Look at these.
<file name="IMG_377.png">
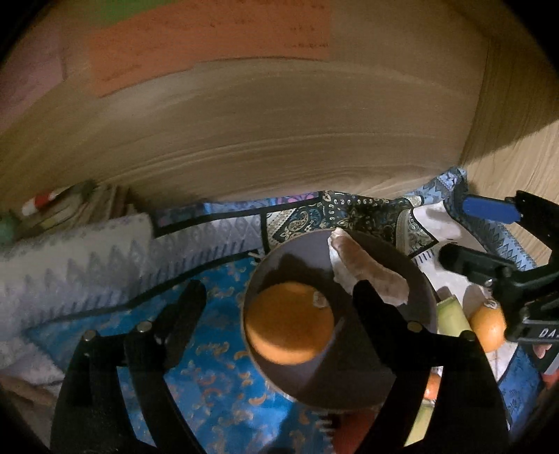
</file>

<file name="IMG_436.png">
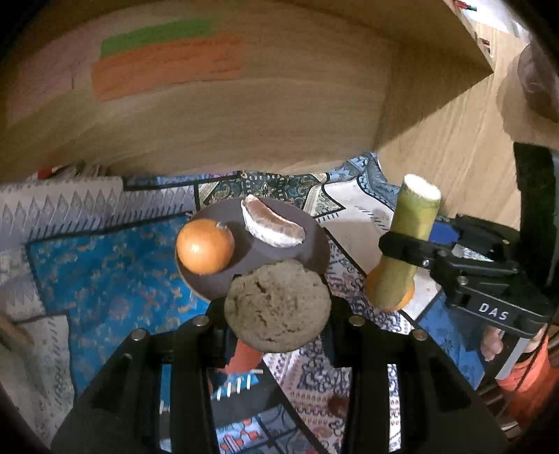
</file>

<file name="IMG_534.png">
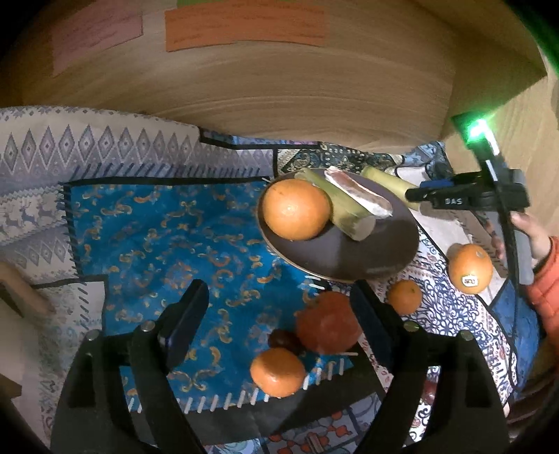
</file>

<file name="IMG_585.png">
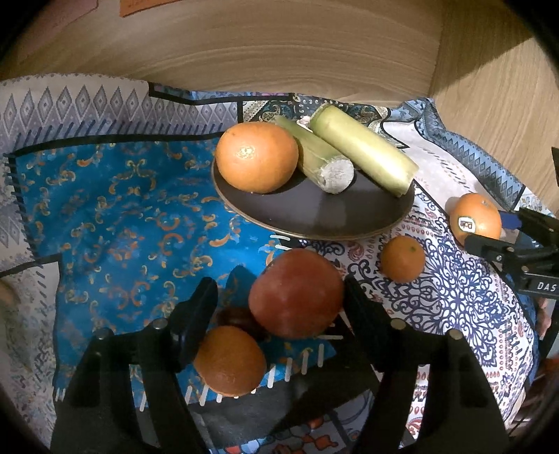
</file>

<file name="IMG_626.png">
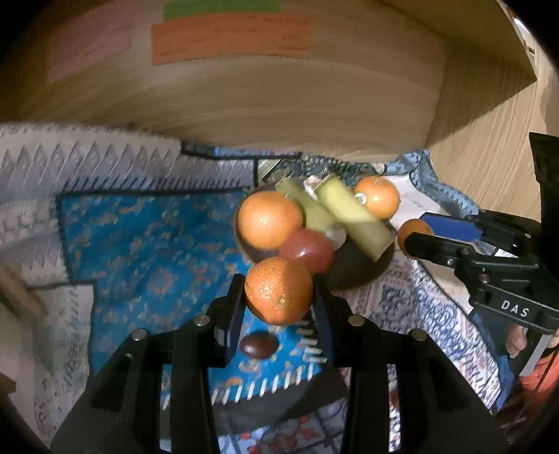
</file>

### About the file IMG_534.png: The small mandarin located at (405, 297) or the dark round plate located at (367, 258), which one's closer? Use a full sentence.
Between the small mandarin located at (405, 297) and the dark round plate located at (367, 258), the nearer to the camera turns out to be the small mandarin.

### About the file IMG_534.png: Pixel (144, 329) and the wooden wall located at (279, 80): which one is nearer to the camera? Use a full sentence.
When pixel (144, 329) and the wooden wall located at (279, 80) are compared by distance to the camera, the closer is pixel (144, 329).

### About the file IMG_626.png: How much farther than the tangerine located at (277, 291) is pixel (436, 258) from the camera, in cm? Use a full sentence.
Pixel (436, 258) sits deeper in the scene than the tangerine located at (277, 291), by 2.0 centimeters.

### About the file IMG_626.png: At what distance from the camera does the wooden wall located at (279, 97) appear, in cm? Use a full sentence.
Seen from the camera, the wooden wall located at (279, 97) lies at a depth of 26.3 centimeters.

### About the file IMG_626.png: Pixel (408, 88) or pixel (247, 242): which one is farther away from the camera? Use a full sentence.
Of pixel (408, 88) and pixel (247, 242), the camera is farther from pixel (408, 88).

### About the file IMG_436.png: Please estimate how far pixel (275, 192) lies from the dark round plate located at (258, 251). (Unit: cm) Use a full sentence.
Taking depth into account, pixel (275, 192) and the dark round plate located at (258, 251) are 14.0 centimeters apart.

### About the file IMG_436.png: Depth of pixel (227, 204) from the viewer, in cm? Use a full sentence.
Looking through the camera, pixel (227, 204) is about 32.4 centimeters away.

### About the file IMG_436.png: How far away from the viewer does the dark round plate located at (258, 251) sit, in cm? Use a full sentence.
The z-distance from the camera to the dark round plate located at (258, 251) is 27.6 centimeters.

